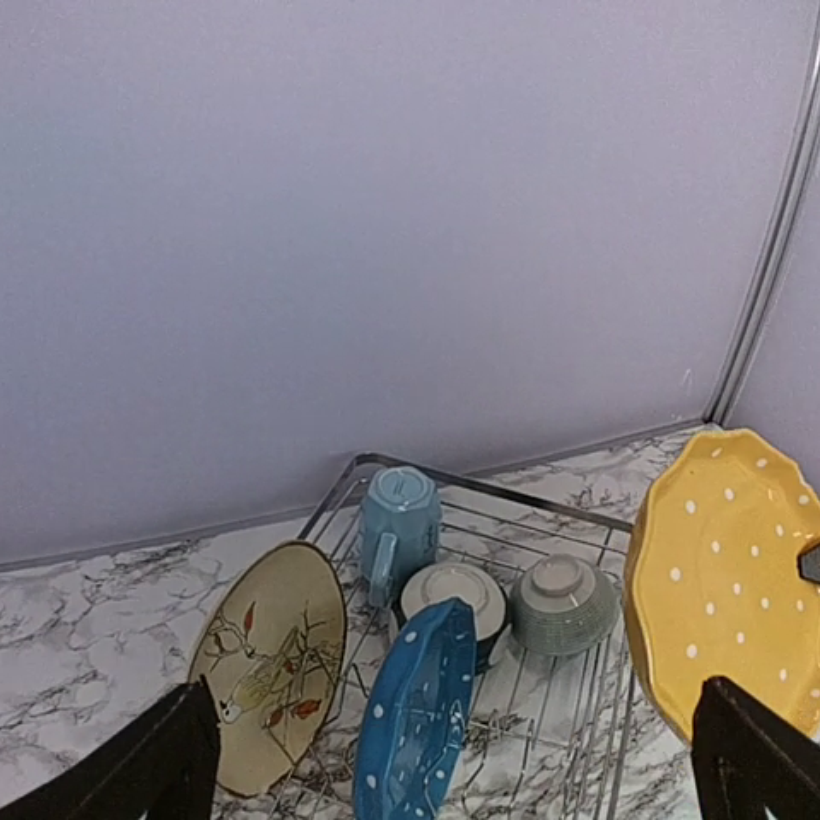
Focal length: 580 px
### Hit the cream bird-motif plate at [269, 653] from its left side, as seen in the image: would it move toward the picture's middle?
Yes.

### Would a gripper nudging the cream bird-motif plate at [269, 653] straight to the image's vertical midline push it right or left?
Right.

